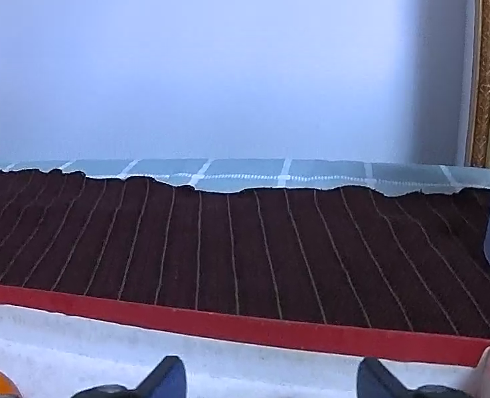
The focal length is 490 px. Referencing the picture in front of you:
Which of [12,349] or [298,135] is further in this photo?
[298,135]

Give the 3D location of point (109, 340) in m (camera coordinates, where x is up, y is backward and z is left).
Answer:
(-0.070, -0.236, 0.069)

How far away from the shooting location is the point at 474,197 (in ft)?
1.398

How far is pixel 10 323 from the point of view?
250 mm

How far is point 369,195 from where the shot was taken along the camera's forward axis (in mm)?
436

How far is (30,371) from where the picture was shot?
230 millimetres

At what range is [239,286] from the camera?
12.38 inches

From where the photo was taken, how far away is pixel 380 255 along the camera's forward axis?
13.50 inches

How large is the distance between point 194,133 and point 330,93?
9.47 inches

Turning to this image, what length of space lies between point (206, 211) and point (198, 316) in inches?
8.02

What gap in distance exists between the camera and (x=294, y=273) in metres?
0.326

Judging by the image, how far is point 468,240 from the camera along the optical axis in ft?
1.190

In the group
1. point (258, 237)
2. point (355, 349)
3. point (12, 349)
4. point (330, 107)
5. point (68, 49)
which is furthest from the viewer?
point (68, 49)

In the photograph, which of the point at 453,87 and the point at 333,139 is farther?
the point at 333,139

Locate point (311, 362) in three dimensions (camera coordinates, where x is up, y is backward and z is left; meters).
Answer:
(-0.073, -0.213, -0.030)

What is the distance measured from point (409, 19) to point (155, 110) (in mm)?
444

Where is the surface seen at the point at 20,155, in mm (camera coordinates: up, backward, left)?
(100, -955, 467)

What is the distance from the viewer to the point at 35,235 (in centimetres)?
39.7

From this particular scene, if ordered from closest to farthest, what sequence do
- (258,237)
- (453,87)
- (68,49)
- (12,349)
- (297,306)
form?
1. (12,349)
2. (297,306)
3. (258,237)
4. (453,87)
5. (68,49)

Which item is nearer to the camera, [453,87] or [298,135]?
[453,87]

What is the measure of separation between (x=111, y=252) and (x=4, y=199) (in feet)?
0.643

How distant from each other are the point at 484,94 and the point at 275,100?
1.083 ft

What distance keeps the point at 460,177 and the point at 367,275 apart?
0.829 feet
